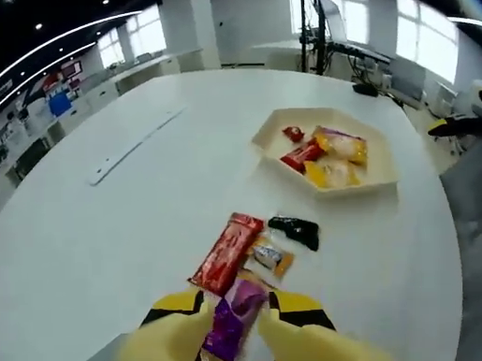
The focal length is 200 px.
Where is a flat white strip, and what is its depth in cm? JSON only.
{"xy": [135, 144], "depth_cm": 35.0}
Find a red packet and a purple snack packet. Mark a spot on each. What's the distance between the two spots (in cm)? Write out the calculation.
Red packet: pixel (227, 252), depth ≈ 16.7 cm
Purple snack packet: pixel (232, 319), depth ≈ 13.4 cm
Difference in the image plane ≈ 4.7 cm
Depth difference = 16.7 - 13.4 = 3.3 cm
Straight-line distance = sqrt(difference in the image plane^2 + depth difference^2) = sqrt(4.7^2 + 3.3^2) = 5.7 cm
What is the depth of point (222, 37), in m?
3.45
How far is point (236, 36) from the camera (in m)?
3.32
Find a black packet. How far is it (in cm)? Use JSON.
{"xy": [294, 231], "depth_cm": 17.9}
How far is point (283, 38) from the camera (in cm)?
303.0
